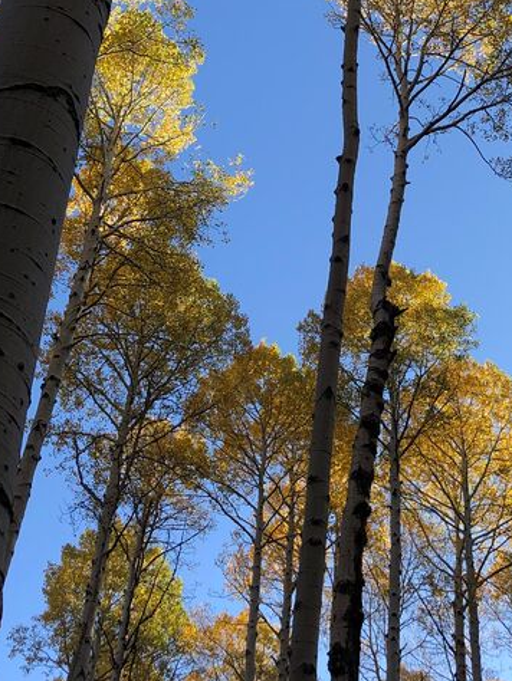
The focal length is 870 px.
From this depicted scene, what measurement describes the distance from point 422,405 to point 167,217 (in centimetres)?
473

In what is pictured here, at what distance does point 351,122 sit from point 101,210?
4.77m

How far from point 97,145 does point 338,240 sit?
5737mm

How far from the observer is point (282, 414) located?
13.1m

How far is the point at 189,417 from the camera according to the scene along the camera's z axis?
38.7 feet

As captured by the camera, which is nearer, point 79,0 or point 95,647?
point 79,0

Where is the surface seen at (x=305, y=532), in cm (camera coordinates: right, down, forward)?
(27, 98, 460)

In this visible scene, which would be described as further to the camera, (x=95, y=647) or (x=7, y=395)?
(x=95, y=647)

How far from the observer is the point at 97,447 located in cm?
1113

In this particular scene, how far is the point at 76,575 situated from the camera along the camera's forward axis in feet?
56.7

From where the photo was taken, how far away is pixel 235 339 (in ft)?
39.8

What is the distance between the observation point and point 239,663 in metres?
18.4

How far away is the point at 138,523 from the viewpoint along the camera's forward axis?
37.0 ft

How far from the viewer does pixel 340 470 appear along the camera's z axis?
1290 cm

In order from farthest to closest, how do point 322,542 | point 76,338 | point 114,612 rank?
point 114,612 > point 76,338 > point 322,542

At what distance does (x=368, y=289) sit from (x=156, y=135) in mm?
3877

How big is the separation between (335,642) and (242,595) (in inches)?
485

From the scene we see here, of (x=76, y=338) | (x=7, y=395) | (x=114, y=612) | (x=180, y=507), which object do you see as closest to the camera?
(x=7, y=395)

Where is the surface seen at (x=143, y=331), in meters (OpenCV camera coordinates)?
(-1.34, -0.14, 10.85)

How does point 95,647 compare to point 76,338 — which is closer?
point 76,338

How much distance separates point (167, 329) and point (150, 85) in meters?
3.00

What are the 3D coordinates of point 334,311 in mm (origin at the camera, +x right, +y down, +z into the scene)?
(474, -183, 5136)

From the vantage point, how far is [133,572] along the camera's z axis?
10.5 m
